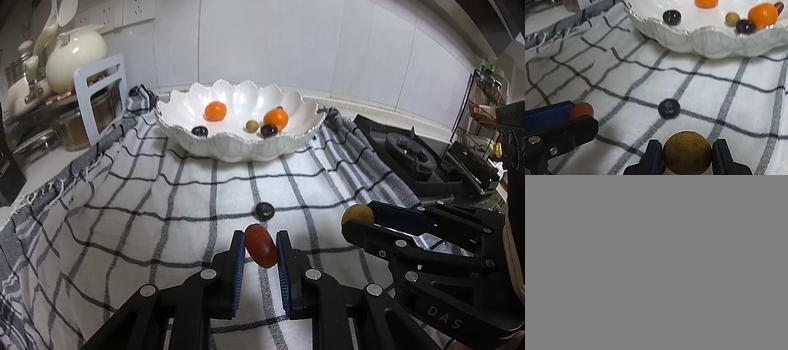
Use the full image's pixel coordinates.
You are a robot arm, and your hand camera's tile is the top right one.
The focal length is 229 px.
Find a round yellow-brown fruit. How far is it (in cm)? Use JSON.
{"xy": [686, 154], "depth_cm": 11.3}
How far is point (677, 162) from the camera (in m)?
0.113
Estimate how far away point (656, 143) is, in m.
0.117
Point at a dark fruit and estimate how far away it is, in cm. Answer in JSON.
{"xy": [669, 108], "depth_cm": 22.2}
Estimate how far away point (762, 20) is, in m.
0.306
